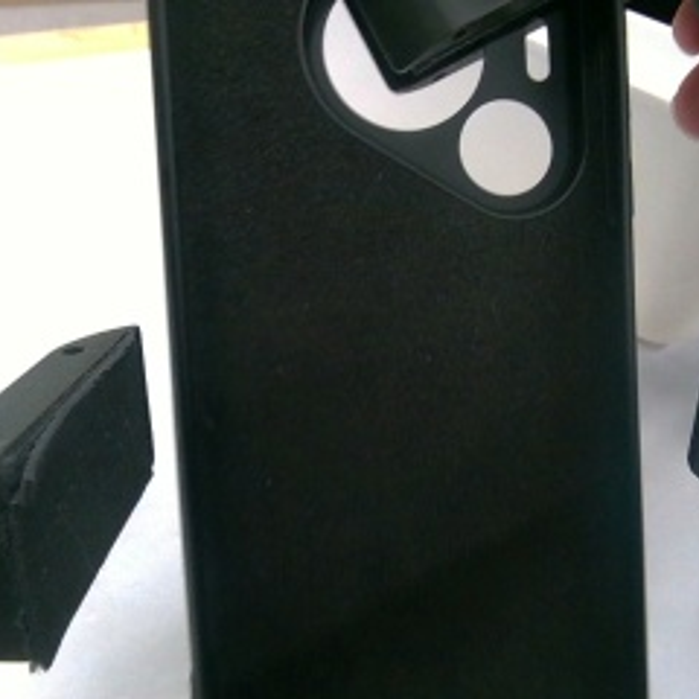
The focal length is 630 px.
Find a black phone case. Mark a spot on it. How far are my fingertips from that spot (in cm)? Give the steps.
Where the fingertips would meet: pixel (412, 361), depth ≈ 11.2 cm
Black phone case: pixel (403, 327), depth ≈ 9.5 cm
Ahead = object depth - fingertip depth = 9.5 - 11.2 = -1.7 cm
Right of the fingertips ≈ -0.3 cm
Down from the fingertips ≈ -0.5 cm
Total distance = sqrt(ahead^2 + right^2 + down^2) = sqrt((-1.7)^2 + (-0.3)^2 + (-0.5)^2) = 1.8 cm
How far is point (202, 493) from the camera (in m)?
0.086
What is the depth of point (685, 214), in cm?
23.4
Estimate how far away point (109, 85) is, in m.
0.366
